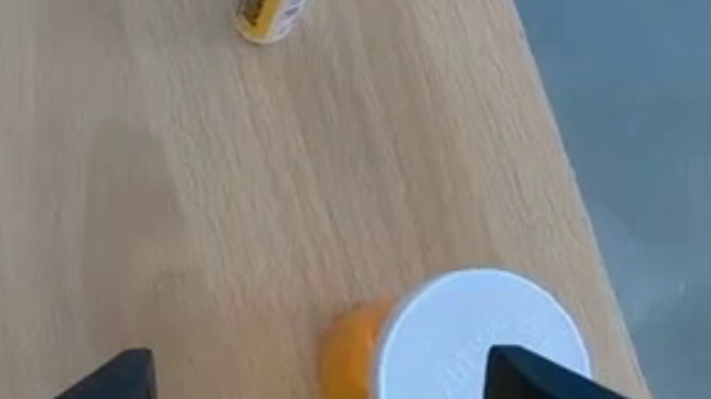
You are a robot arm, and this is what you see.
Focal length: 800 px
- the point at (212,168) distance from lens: 8.5 in
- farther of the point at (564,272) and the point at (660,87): the point at (660,87)
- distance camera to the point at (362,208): 8.9 in
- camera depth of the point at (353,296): 8.7 in
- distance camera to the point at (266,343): 8.4 in
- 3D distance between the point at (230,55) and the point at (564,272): 4.6 in
